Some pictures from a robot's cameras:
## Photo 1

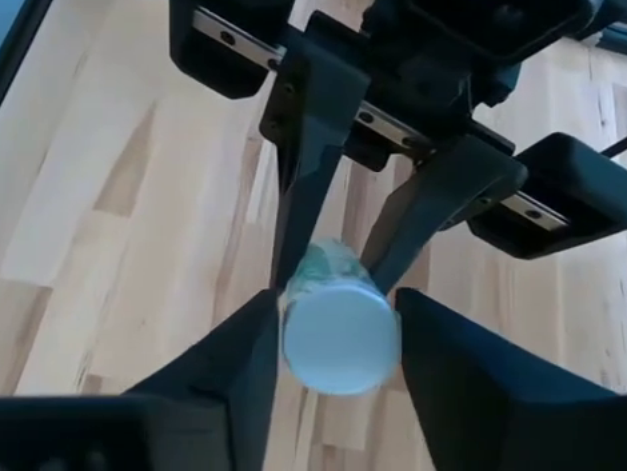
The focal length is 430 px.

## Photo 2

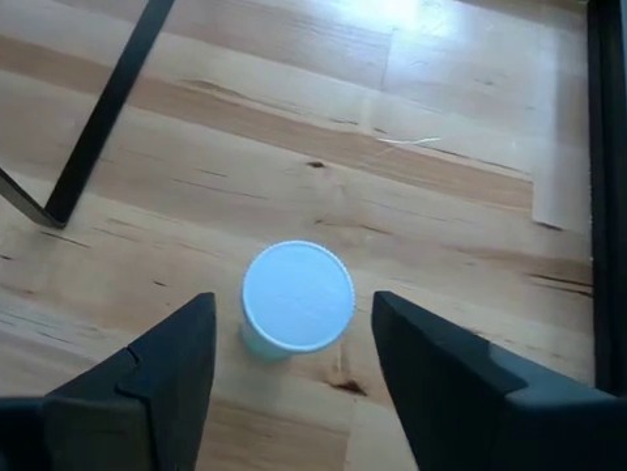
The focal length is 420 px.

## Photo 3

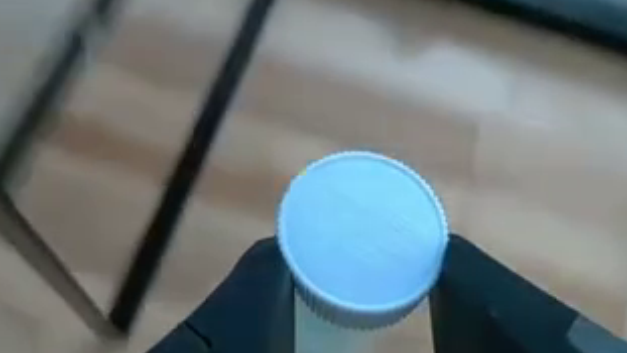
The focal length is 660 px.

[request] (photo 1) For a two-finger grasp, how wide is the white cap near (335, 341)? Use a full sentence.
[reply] Edge to edge, the white cap near (335, 341) spans 2.6 centimetres.
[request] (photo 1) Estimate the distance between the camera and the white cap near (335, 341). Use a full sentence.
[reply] The distance between the lens and the white cap near (335, 341) is 9.6 centimetres.
